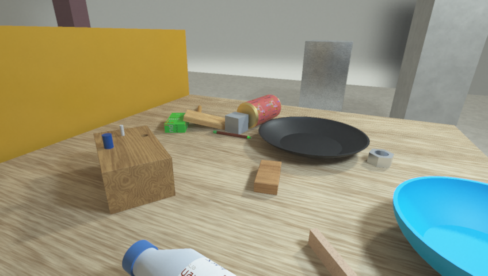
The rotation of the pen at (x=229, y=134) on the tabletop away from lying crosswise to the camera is 21°.
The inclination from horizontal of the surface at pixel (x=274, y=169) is 0°.
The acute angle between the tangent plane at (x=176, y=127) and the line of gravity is 0°.
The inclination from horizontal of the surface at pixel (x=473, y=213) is 42°.
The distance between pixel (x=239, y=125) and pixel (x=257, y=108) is 62 mm.
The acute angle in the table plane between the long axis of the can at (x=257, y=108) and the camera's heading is 36°.
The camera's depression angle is 22°.
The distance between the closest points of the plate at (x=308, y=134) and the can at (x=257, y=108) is 22 mm.
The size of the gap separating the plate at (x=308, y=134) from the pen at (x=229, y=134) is 27 mm.
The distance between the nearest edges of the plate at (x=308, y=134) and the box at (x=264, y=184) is 30 mm.
